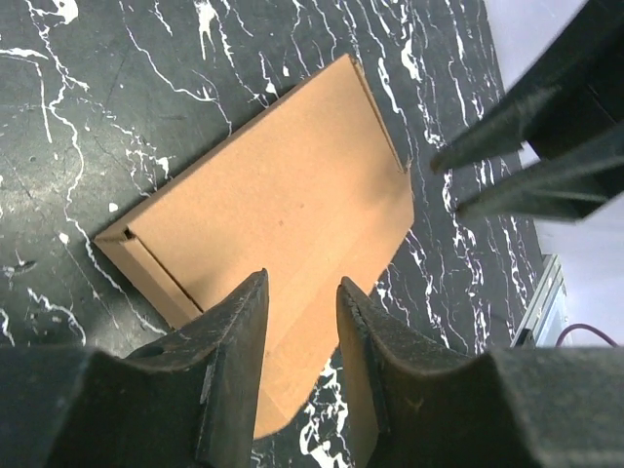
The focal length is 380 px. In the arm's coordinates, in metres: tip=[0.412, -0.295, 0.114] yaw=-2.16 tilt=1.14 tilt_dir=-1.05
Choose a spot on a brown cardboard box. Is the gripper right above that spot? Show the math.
Brown cardboard box: at (302, 199)
Where the gripper would land: (185, 278)
Gap right in the image: about 0.041 m
Gap up in the image: about 0.044 m
Image right, in the arm's axes = (cos(yaw), sin(yaw)) = (cos(-2.16), sin(-2.16)) = (-0.556, -0.831)
Image up, in the arm's axes = (-sin(yaw), cos(yaw)) = (0.831, -0.556)
Move = gap right * image right + gap up * image up = 0.041 * (-0.556, -0.831) + 0.044 * (0.831, -0.556) = (0.014, -0.059) m
New position = tip + move = (0.412, -0.295) + (0.014, -0.059) = (0.426, -0.354) m
Length of the move = sqrt(0.014^2 + (-0.059)^2) = 0.061 m
Lined up (within 0.02 m)? 0.061 >= 0.02, so no
